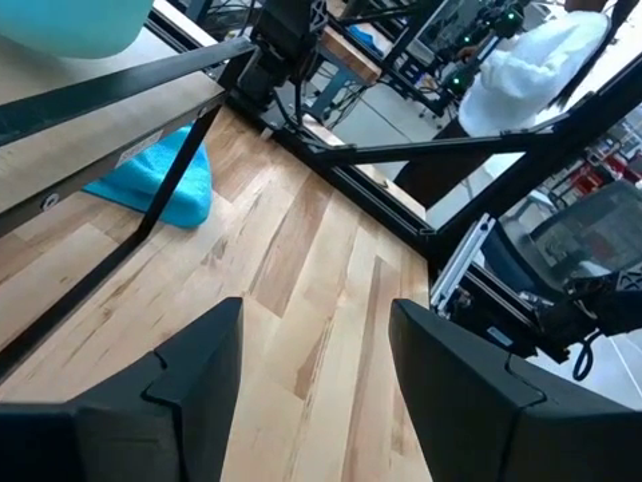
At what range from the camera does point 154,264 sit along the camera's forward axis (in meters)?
0.342

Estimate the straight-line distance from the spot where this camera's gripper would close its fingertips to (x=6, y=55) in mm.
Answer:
169

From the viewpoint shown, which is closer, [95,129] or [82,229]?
[95,129]

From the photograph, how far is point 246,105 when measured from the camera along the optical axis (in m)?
0.632

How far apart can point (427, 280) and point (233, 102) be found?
38.6cm

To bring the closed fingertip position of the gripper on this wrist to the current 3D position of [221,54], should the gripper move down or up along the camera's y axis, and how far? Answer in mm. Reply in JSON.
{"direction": "up", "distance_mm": 116}

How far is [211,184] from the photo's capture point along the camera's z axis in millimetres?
468

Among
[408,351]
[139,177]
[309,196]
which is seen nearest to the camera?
[408,351]

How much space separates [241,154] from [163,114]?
34.5cm

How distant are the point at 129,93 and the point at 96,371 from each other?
187mm

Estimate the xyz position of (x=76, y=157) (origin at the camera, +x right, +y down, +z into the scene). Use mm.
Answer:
(-92, -31, 155)

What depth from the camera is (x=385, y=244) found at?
0.642 metres

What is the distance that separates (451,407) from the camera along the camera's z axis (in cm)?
7.6

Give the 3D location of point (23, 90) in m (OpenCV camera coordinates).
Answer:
(-0.115, -0.058, 0.158)

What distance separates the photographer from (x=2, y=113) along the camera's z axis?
10.0cm

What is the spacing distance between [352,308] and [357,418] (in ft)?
0.435

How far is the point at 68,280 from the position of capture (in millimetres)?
284

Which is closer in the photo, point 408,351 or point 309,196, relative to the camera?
point 408,351

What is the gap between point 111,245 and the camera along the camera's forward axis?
12.88 inches

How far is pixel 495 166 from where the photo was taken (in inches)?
25.30

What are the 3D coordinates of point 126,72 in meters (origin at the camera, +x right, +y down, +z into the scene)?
(-0.070, -0.060, 0.150)

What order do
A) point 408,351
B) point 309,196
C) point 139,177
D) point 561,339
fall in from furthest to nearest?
point 561,339
point 309,196
point 139,177
point 408,351

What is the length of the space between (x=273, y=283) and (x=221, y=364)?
1.111 feet

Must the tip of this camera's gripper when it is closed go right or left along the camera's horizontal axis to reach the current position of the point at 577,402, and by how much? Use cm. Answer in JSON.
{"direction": "right", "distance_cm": 3.3}

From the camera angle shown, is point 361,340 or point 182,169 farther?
point 361,340

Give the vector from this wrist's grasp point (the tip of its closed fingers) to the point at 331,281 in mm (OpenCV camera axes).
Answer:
(9, 25, 375)

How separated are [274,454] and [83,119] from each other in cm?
24.3
